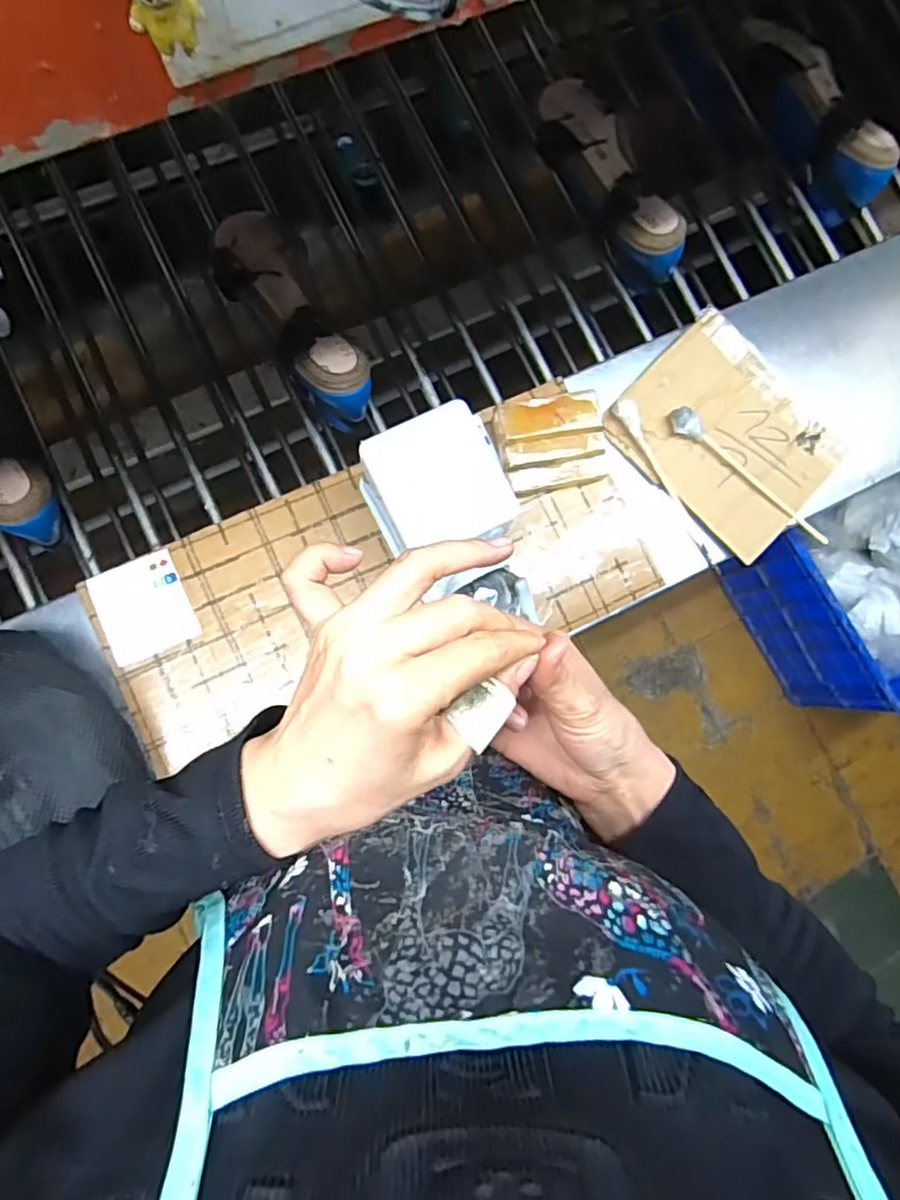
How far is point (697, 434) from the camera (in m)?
0.591
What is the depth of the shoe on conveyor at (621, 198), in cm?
67.1
